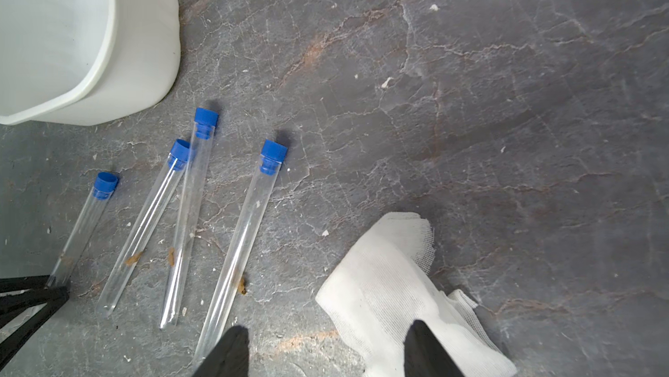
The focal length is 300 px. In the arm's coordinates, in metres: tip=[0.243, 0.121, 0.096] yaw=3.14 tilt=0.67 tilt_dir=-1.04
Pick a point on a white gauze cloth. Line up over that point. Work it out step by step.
White gauze cloth: at (383, 272)
Spot straight below the gripper: (370, 298)
Error right in the picture ~ 0.008 m
Error up in the picture ~ 0.013 m
Picture right, in the arm's axes = (cos(yaw), sin(yaw)) = (cos(3.14), sin(3.14)) = (-1.000, 0.002)
Picture up, in the arm's axes = (-sin(yaw), cos(yaw)) = (-0.002, -1.000)
Move = error right * picture right + error up * picture up = 0.008 * (-1.000, 0.002) + 0.013 * (-0.002, -1.000) = (-0.008, -0.013) m
New position = tip + move = (0.243, 0.121) + (-0.008, -0.013) = (0.235, 0.108) m
Distance to move = sqrt((-0.008)**2 + (-0.013)**2) = 0.015 m
Lined up before the move (within 0.02 m)? 0.015 < 0.02, so yes
